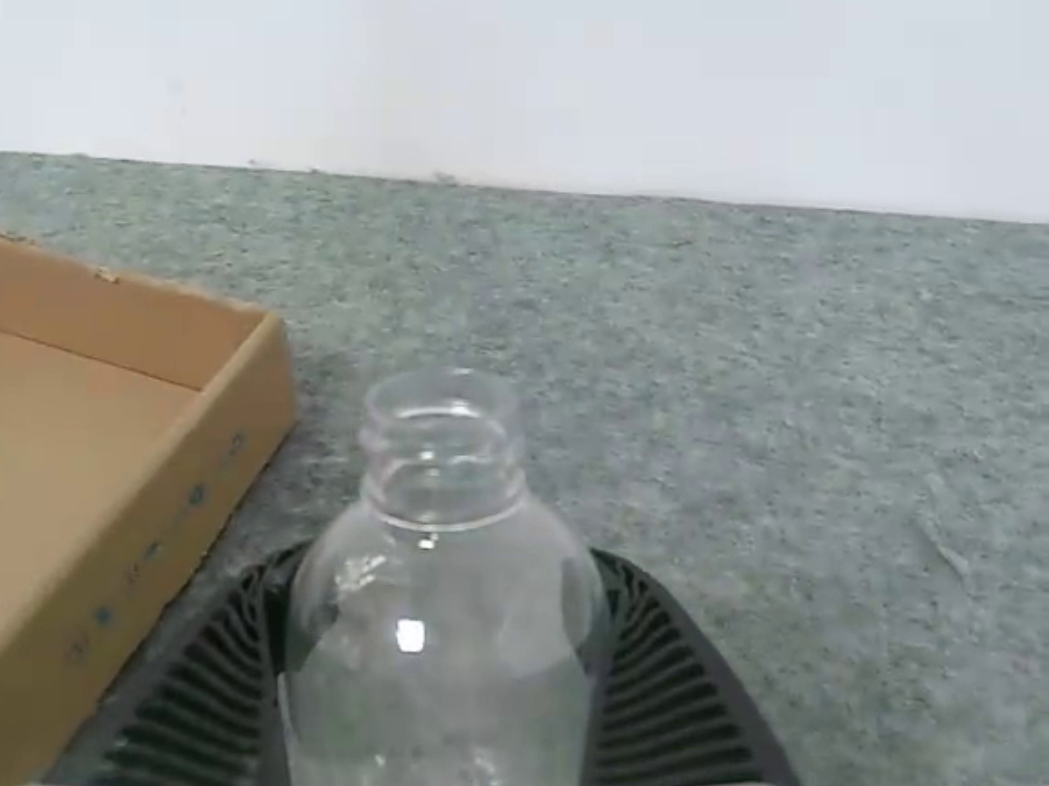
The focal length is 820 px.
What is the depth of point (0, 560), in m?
0.262
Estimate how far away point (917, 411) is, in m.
0.321
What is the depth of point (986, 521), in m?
0.288
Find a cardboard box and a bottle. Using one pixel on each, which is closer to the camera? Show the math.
Cardboard box: at (88, 416), depth ≈ 30.3 cm
Bottle: at (450, 619), depth ≈ 10.9 cm
Compare the depths: 10.9 < 30.3
Closer: bottle
